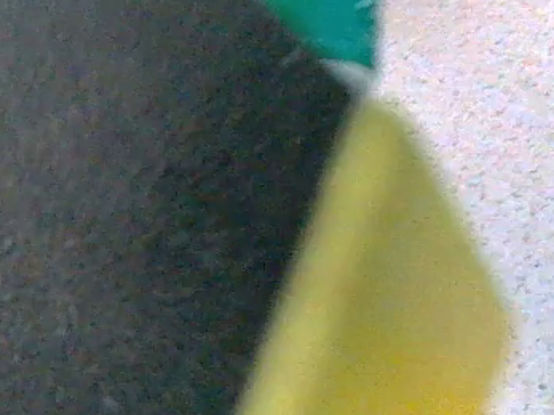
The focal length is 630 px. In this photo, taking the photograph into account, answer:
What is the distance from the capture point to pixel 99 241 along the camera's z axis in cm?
4.1

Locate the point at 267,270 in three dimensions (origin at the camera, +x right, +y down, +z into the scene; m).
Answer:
(-0.001, 0.005, 0.047)

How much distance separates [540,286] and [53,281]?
372 millimetres

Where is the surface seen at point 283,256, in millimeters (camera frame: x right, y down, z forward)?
(0, 4, 48)

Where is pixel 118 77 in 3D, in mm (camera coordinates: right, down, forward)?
(-11, -9, 42)

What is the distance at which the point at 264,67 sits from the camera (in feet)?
0.154

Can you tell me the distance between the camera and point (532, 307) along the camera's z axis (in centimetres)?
36.1

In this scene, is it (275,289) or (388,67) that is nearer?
(275,289)

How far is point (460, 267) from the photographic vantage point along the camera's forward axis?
2.43 inches

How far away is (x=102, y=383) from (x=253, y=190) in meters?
0.017

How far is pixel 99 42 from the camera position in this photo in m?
0.041

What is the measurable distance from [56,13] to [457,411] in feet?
0.178

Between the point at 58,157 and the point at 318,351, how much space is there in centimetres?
2.4

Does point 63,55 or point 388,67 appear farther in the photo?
point 388,67

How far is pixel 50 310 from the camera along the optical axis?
1.58 inches

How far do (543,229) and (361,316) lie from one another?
38.0 centimetres

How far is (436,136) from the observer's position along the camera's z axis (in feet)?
1.555

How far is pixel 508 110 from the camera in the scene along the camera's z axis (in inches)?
18.85

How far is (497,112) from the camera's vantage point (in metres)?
0.480

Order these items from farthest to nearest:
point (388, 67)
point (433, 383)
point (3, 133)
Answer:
1. point (388, 67)
2. point (433, 383)
3. point (3, 133)

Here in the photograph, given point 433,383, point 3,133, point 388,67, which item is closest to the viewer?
point 3,133

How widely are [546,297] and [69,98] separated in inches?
14.54
